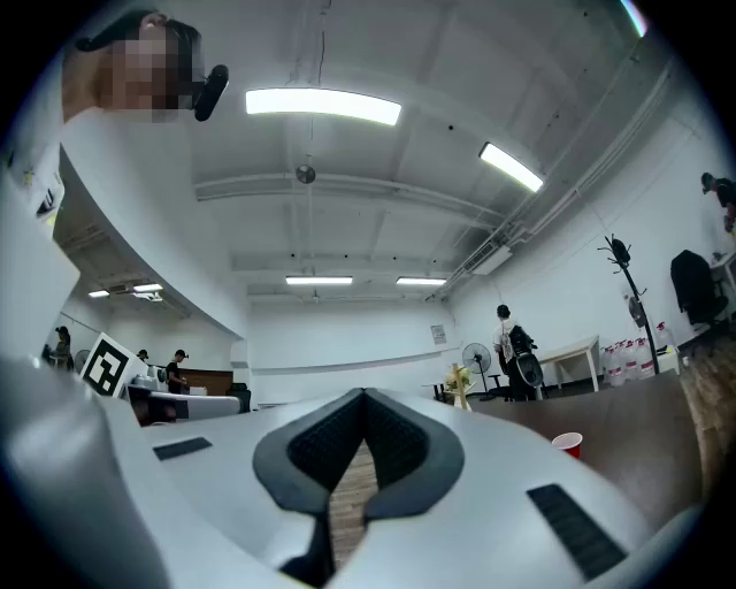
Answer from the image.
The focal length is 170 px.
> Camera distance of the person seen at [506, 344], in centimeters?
187.6
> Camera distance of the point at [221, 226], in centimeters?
216.2
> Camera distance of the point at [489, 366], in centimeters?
338.8
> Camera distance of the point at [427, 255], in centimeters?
368.3
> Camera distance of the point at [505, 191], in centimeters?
228.9
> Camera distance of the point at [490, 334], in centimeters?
360.5
